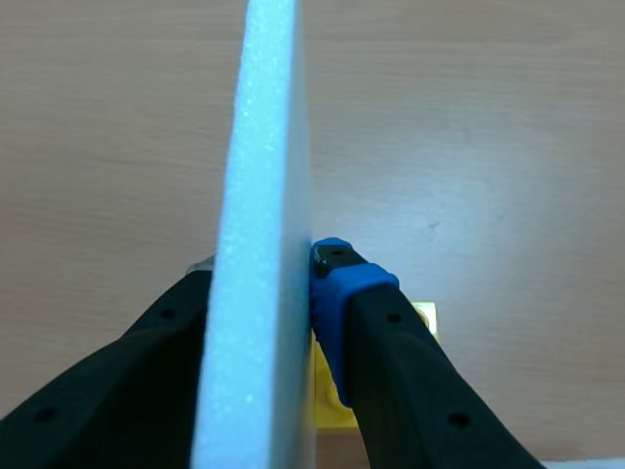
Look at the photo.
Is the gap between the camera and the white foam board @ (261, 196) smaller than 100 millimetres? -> yes
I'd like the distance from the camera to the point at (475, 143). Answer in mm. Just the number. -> 193
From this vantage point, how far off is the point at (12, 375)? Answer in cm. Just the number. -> 14.8
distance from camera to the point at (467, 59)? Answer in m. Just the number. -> 0.211
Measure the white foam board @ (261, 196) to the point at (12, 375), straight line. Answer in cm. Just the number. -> 11.8
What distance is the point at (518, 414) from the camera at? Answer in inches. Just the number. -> 5.9
